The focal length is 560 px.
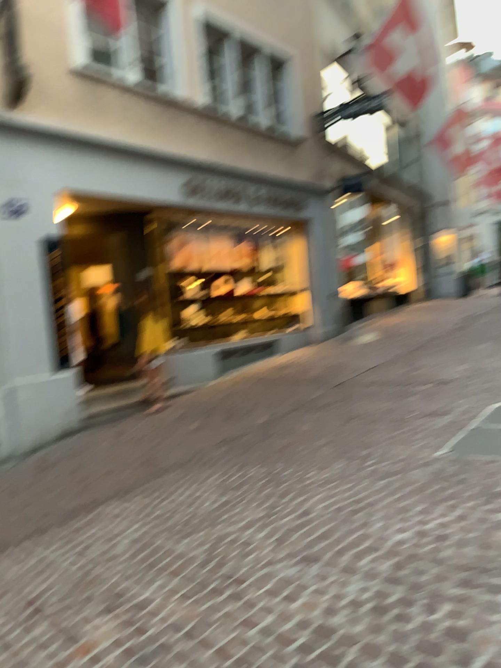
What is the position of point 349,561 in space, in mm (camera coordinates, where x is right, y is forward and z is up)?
(487, 2699, -1137)

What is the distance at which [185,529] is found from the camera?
357 centimetres

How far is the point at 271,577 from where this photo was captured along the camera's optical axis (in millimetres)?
2721

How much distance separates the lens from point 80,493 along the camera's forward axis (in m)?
4.82

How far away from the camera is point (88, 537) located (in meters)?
3.79

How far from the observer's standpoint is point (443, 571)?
245 centimetres

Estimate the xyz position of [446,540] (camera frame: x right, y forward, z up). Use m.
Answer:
(0.96, 2.70, -1.04)

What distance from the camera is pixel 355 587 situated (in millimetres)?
2471

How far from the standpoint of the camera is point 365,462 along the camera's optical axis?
405 cm

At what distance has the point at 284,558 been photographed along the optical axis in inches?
113

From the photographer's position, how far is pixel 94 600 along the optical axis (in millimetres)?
2889

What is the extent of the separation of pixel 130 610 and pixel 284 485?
5.00ft

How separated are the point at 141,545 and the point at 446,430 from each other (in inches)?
97.3

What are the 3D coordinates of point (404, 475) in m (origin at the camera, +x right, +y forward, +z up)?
(1.02, 3.64, -0.97)
